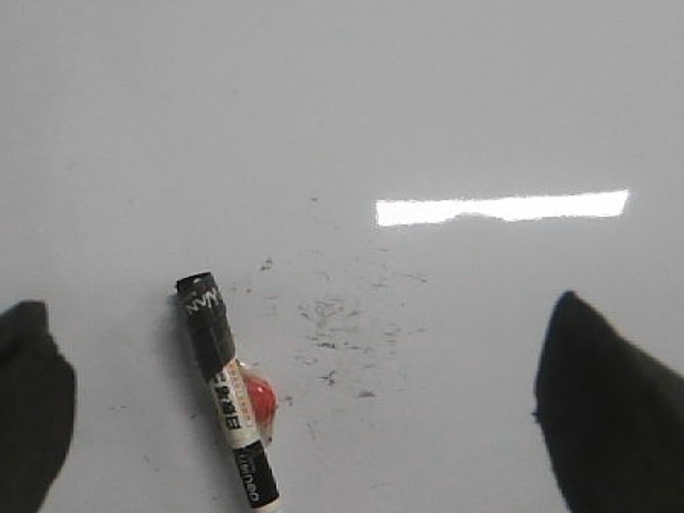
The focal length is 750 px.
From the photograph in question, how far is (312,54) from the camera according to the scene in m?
0.386

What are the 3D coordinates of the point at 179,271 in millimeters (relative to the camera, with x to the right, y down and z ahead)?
(-84, 7, 385)

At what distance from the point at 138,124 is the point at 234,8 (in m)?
0.080

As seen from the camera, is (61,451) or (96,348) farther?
(96,348)

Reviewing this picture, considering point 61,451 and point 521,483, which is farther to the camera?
point 521,483

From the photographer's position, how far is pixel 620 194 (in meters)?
0.394

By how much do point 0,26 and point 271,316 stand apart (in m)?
0.208

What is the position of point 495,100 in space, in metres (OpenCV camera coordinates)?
(0.080, -0.082, 0.391)

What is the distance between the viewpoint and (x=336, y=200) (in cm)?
38.8

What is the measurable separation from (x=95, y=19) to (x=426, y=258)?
8.43 inches

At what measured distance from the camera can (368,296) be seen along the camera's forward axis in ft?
1.275

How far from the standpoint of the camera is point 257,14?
1.262ft

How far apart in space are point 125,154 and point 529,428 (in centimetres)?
24.8

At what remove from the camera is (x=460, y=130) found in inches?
15.36

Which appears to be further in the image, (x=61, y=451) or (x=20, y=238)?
(x=20, y=238)

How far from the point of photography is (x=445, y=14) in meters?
0.389

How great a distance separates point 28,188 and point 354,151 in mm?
170

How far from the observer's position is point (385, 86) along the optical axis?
388 mm

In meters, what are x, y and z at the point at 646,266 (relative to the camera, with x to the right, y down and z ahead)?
(0.155, 0.004, 0.394)

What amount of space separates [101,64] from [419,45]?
167mm

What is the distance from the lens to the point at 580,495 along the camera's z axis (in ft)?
0.354
